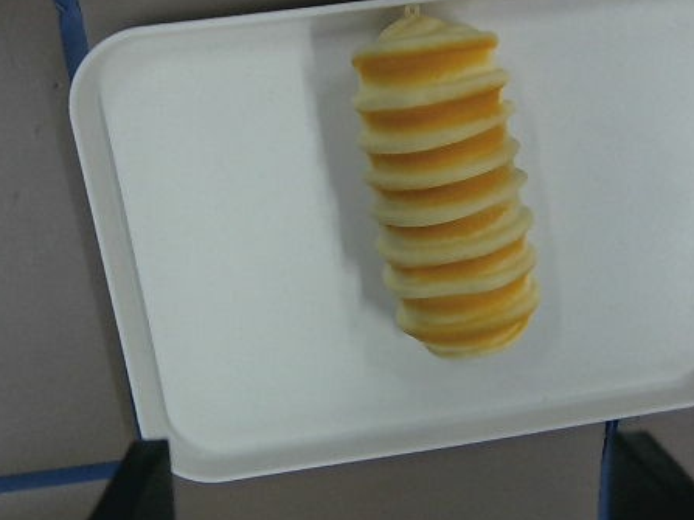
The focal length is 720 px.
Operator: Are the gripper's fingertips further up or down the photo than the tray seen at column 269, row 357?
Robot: Down.
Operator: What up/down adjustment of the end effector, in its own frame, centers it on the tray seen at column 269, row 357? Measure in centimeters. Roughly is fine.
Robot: 4 centimeters down.
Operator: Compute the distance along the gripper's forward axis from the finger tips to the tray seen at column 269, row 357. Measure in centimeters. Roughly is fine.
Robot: Approximately 19 centimeters.
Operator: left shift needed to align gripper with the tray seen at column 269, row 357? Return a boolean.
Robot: True
